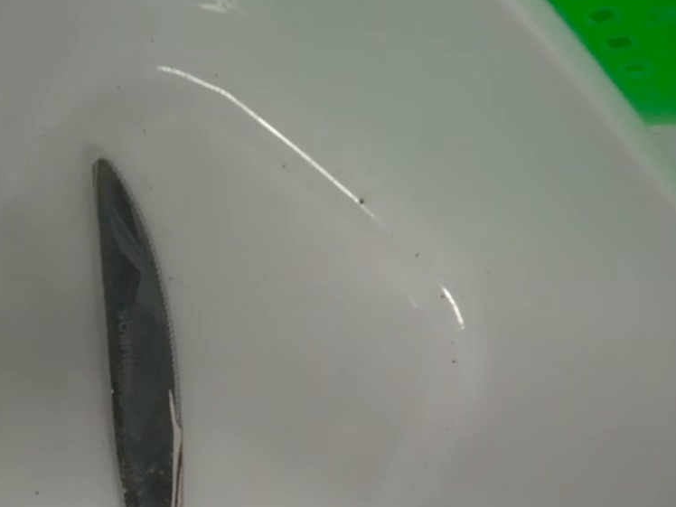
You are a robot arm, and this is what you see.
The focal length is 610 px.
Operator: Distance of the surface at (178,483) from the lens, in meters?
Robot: 0.138m.
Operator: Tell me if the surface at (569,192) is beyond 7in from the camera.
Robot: No.
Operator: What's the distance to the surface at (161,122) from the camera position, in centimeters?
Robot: 14.1cm.
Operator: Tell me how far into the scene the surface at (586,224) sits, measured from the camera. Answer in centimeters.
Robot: 14.1cm.
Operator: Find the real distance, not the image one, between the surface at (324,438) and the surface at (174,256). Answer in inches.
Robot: 2.4in.
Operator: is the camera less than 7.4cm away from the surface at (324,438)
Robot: No.
